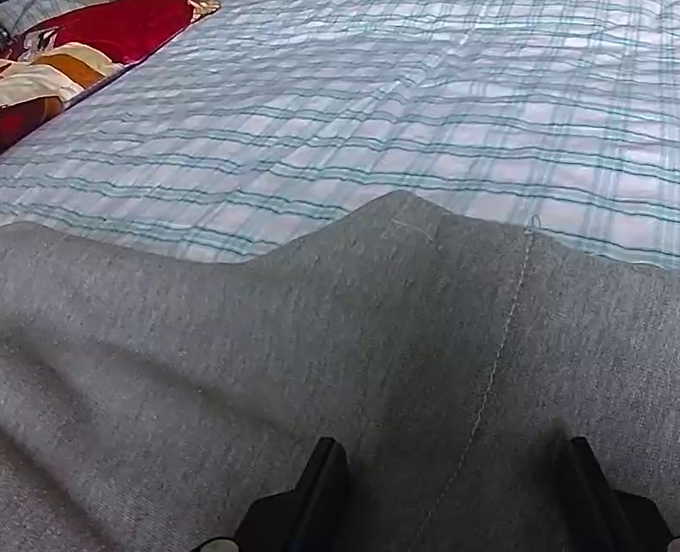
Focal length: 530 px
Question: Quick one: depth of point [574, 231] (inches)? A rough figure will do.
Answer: 8

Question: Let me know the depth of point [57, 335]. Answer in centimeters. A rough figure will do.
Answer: 21

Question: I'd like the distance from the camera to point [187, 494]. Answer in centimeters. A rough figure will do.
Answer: 14

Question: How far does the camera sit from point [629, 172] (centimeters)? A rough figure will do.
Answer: 24

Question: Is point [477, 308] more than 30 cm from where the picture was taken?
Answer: nope

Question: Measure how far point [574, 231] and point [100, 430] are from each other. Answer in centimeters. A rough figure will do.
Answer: 21

